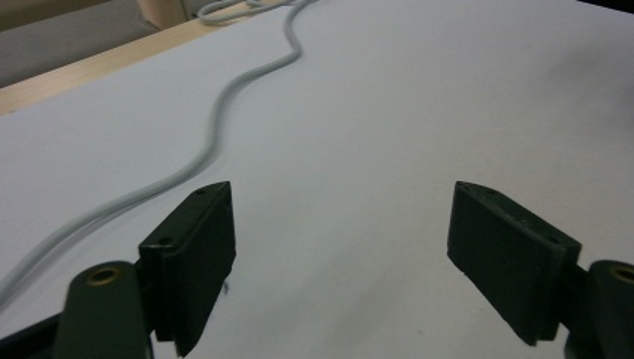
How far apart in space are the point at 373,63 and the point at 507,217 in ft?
0.978

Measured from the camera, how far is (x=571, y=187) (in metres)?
0.234

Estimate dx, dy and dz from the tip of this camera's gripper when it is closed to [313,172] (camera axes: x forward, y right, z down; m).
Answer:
(0.133, -0.013, -0.013)

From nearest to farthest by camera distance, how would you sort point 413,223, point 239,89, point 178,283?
1. point 178,283
2. point 413,223
3. point 239,89

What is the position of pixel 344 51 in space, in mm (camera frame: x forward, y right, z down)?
(361, 30, -143)

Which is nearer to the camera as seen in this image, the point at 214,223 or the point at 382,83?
the point at 214,223

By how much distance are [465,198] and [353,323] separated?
0.114 metres

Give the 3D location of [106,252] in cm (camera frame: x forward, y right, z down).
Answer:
(20.5, -13.4, 4.6)

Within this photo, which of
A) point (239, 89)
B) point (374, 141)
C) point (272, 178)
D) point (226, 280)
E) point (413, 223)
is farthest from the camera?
point (239, 89)

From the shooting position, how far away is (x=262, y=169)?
24.8cm

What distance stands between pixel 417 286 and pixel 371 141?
0.123 metres

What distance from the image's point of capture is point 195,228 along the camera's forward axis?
75mm

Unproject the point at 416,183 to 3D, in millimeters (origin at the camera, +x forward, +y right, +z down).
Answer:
(239, 73, 2)

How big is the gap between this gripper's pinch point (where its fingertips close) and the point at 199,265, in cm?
5.4

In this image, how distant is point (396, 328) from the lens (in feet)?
0.570

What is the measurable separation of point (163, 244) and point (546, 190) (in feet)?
0.842

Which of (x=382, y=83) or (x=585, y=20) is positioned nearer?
(x=382, y=83)

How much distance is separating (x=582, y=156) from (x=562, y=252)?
247 millimetres

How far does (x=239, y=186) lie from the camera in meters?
0.239

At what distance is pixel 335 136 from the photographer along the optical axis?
27.1 centimetres

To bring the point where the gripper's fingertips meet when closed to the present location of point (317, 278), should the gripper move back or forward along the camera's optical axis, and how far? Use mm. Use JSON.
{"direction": "forward", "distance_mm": 79}

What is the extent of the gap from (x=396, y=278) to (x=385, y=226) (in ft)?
0.119

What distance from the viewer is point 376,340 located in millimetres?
170

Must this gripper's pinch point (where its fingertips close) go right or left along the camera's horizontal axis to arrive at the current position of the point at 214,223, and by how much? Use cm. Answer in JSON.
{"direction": "left", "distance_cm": 3.6}

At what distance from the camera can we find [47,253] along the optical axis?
0.205 metres

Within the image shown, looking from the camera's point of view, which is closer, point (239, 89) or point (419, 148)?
point (419, 148)

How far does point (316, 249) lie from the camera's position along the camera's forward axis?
0.205 m
